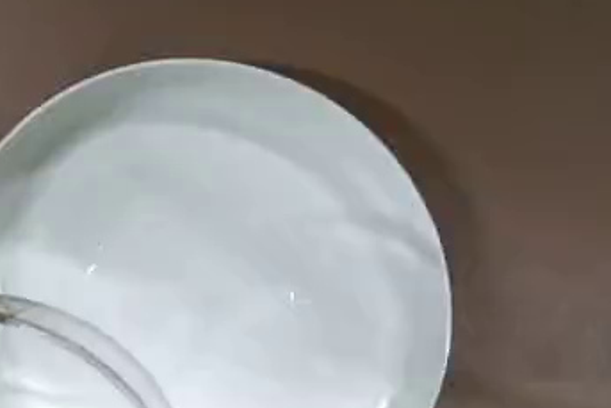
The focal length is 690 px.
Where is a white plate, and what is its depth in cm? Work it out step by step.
Location: (196, 205)
Edges: (147, 368), (352, 116)
Apparent size = √((352 − 147)² + (368 − 116)²) = 325 px
Physical size ≈ 12.2 cm
Distance from the camera = focal length × physical size ÷ apparent size = 690 × 12.2 ÷ 325 = 25.9 cm
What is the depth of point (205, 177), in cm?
25.5
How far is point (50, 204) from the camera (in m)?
0.262
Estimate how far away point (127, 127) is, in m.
0.253
